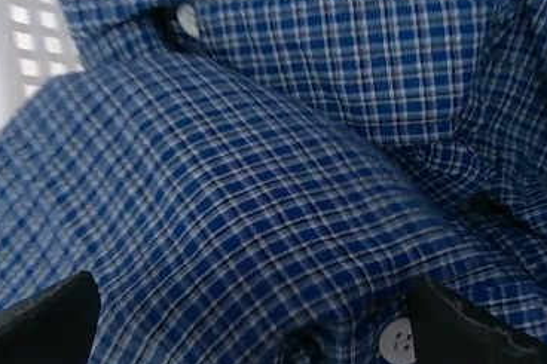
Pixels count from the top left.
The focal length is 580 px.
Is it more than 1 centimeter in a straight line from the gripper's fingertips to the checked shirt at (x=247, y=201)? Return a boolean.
True
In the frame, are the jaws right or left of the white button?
left
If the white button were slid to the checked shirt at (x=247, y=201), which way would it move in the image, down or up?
up
